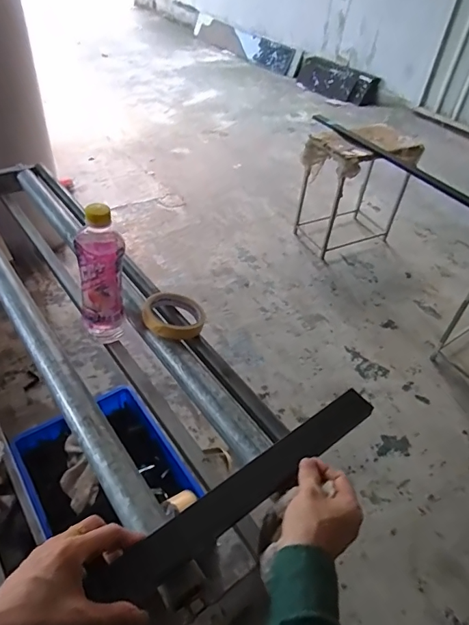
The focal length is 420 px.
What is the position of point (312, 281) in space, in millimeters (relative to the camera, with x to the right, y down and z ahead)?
(422, -169, 2297)

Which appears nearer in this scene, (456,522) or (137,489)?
(137,489)

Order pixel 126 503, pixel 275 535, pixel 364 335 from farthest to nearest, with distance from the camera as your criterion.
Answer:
1. pixel 364 335
2. pixel 126 503
3. pixel 275 535

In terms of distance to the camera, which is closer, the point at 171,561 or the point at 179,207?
the point at 171,561

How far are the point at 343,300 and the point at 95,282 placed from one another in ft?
6.051

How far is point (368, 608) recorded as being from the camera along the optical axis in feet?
4.009

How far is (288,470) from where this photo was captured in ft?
1.452

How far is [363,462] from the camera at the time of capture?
1.555 meters

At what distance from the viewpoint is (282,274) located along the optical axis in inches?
92.57

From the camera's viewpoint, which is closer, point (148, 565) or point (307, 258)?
point (148, 565)

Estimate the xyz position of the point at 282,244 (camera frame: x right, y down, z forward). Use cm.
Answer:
(28.6, -41.0, 254.7)

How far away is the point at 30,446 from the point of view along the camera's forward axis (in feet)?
4.547

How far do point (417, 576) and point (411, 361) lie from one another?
3.028ft

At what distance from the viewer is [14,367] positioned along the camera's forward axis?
1749 mm

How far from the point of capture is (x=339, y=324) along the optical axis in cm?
208.5

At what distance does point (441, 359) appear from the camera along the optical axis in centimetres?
197.0

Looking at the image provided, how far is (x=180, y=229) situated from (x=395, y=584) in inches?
85.00

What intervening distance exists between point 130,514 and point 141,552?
0.186ft

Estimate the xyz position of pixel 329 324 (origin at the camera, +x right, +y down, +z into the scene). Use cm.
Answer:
(46.9, 5.9, 207.7)

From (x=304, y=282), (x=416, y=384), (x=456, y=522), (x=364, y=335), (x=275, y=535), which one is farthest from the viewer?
(x=304, y=282)

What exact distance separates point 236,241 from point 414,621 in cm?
193.8

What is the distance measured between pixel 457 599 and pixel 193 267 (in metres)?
1.843

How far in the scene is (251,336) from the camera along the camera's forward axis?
1.977 m
